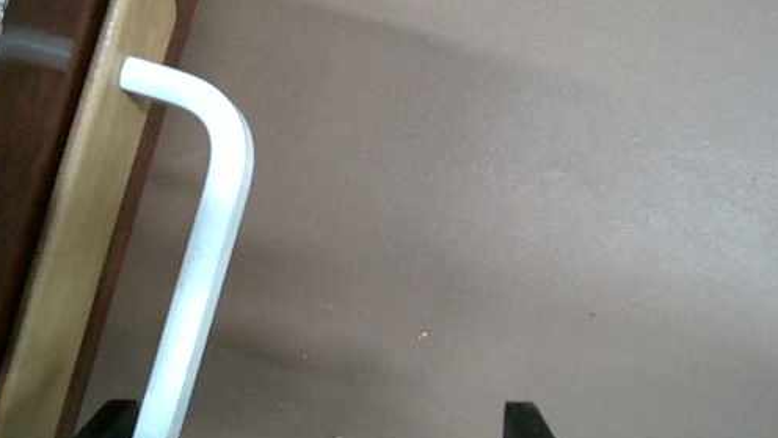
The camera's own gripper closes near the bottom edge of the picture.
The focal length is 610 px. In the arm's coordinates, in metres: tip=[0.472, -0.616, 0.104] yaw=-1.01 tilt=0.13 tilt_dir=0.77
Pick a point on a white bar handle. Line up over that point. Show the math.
White bar handle: at (146, 79)
Where the gripper would land: (347, 352)
Offset right in the picture ≈ -0.032 m
Offset up in the picture ≈ 0.088 m
Picture right, in the arm's axes = (cos(yaw), sin(yaw)) = (cos(-1.01), sin(-1.01)) = (0.532, -0.847)
Picture up, in the arm's axes = (-sin(yaw), cos(yaw)) = (0.847, 0.532)
Move = offset right × picture right + offset up × picture up = -0.032 × (0.532, -0.847) + 0.088 × (0.847, 0.532) = (0.058, 0.074) m
New position = tip + move = (0.472, -0.616) + (0.058, 0.074) = (0.530, -0.542) m
Distance to move = √(0.058² + 0.074²) = 0.094 m
Lined up before moving (within 0.02 m)? 0.094 ≥ 0.02, so no
